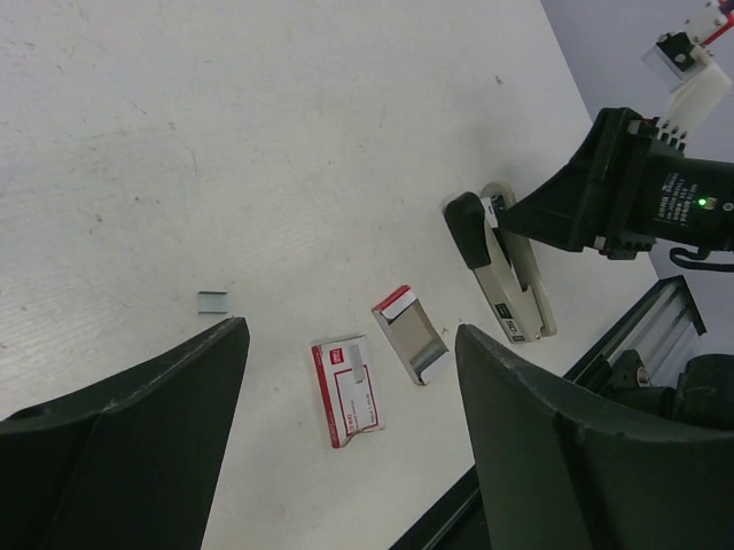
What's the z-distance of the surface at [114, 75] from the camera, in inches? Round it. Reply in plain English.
Seen from the camera, the surface at [114, 75] lies at a depth of 11 inches.
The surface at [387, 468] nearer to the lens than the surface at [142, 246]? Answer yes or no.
No.
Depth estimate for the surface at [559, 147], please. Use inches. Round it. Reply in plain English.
Along the camera's viewing axis, the surface at [559, 147] is 22 inches out.
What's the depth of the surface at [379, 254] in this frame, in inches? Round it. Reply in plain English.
Along the camera's viewing axis, the surface at [379, 254] is 14 inches out.
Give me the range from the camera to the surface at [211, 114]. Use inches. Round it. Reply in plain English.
The surface at [211, 114] is at a depth of 12 inches.
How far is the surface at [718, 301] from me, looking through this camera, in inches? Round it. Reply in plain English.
The camera is separated from the surface at [718, 301] by 25 inches.
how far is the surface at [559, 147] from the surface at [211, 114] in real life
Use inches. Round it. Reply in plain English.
The distance separating the surface at [211, 114] and the surface at [559, 147] is roughly 17 inches.
